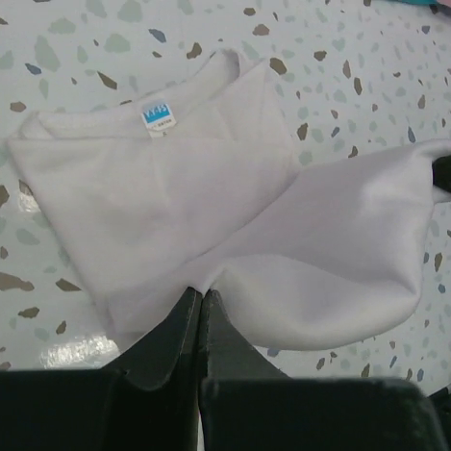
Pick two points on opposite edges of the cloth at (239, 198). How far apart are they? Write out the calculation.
Real span: about 26.4 cm
Edge pixels: (31, 189), (432, 208)
Span in pixels = sqrt((432 - 31)^2 + (208 - 189)^2) = 401 px
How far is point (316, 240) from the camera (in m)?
0.203
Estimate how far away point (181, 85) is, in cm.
33.0
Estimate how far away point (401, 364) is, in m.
0.445
